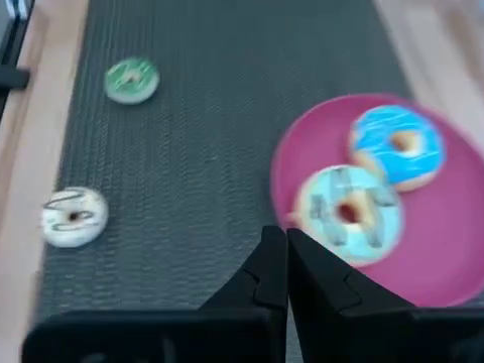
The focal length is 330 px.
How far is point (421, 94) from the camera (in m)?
0.359
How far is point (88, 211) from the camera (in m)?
0.254
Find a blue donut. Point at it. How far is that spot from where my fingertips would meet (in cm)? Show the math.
Where the fingertips would meet: at (285, 239), depth ≈ 10.9 cm
Blue donut: at (386, 121), depth ≈ 29.6 cm
Ahead = object depth − fingertip depth = 29.6 − 10.9 = 18.7 cm
Right of the fingertips ≈ 10.9 cm
Down from the fingertips ≈ -7.4 cm
Distance = √(ahead² + right² + down²) = √(18.7² + 10.9² + (-7.4)²) = 22.9 cm
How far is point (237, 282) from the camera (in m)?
0.068
